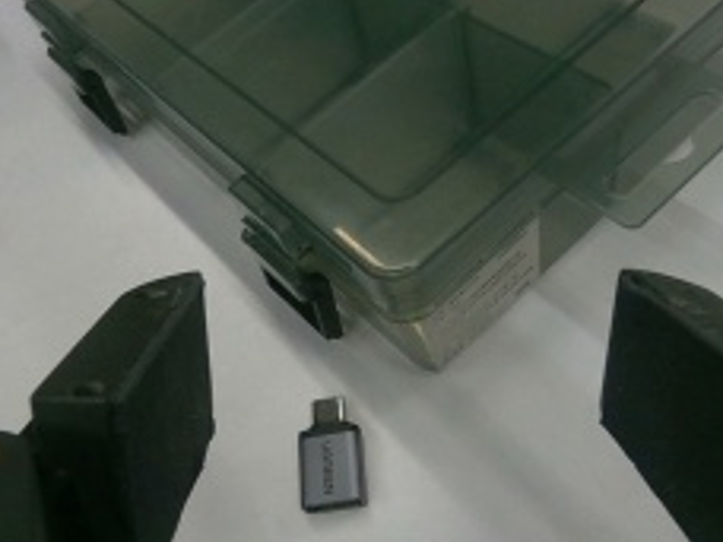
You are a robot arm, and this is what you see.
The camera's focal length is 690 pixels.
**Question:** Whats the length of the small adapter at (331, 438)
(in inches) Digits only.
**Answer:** 1.0

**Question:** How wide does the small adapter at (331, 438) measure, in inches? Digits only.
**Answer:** 0.5

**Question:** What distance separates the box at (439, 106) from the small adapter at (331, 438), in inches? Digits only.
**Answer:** 3.2

